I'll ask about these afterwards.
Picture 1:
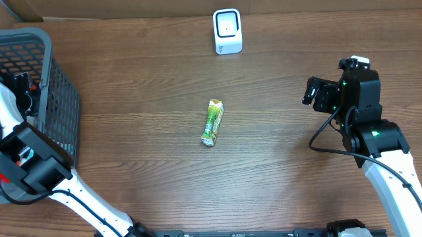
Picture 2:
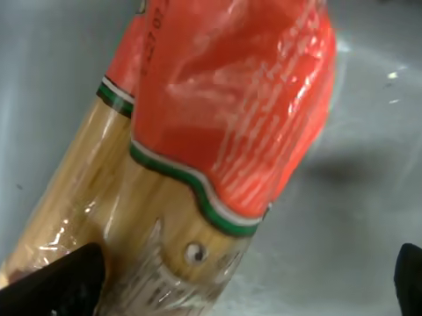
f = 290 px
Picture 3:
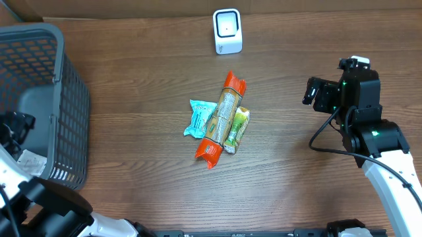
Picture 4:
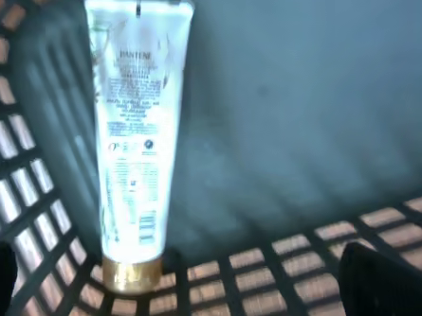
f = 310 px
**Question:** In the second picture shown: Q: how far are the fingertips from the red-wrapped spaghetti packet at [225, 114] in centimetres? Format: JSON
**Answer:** {"estimate_cm": 5}

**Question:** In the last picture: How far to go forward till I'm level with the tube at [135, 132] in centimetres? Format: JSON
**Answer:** {"estimate_cm": 13}

